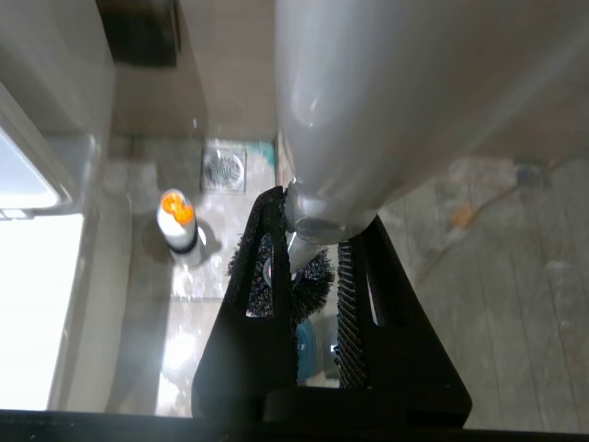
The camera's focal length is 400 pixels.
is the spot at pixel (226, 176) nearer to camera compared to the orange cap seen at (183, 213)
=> no
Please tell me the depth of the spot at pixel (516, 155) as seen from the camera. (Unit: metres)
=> 1.005
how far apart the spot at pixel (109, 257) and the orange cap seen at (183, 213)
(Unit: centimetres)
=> 22.4
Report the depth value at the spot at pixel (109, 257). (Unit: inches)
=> 27.7
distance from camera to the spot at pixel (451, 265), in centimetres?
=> 90.8
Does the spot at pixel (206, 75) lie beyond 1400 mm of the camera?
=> no
